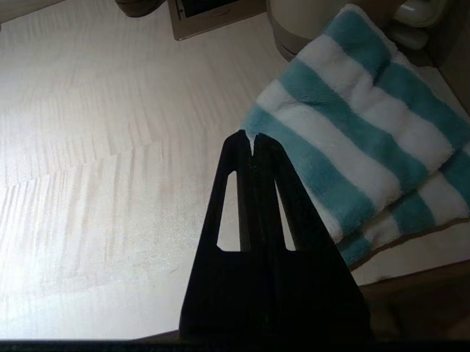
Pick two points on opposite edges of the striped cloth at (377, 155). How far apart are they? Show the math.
Actual size ≈ 18.4 cm
Endpoints: (299, 54), (432, 226)
Apparent size = sqrt((432 - 299)^2 + (226 - 54)^2) = 217 px
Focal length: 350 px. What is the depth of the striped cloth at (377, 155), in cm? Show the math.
Distance from the camera = focal length * actual size / apparent size = 350 * 18.4 / 217 = 29.7 cm
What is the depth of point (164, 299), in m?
0.32
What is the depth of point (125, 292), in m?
0.33
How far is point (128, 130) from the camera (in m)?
0.42
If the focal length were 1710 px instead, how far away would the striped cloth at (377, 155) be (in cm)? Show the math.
Distance from the camera = focal length * actual size / apparent size = 1710 * 18.4 / 217 = 145.0 cm
